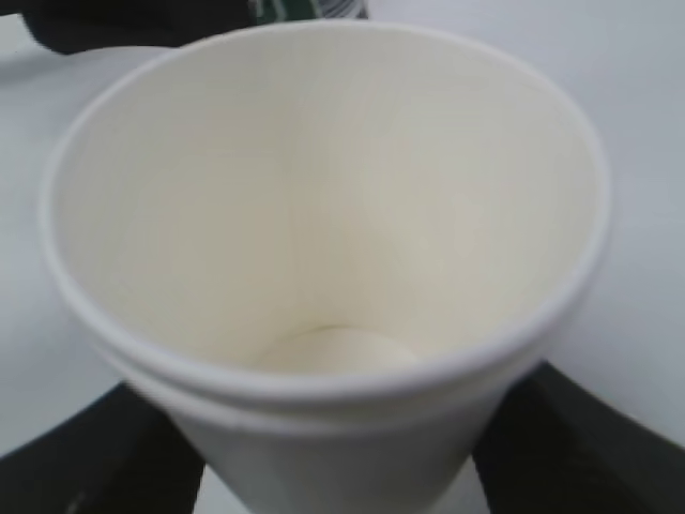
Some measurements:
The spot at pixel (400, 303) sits 14 cm from the camera.
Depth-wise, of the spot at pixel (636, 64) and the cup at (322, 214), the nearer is the cup at (322, 214).
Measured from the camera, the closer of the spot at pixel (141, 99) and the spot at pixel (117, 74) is the spot at pixel (141, 99).
